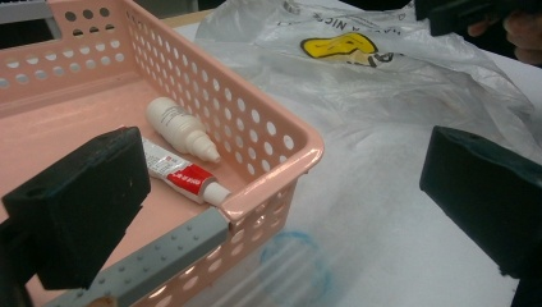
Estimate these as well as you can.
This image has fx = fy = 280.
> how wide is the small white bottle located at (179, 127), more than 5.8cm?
no
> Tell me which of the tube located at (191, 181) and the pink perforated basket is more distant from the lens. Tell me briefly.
The pink perforated basket sits farther back.
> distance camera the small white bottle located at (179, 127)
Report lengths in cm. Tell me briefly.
Close to 22.1cm.
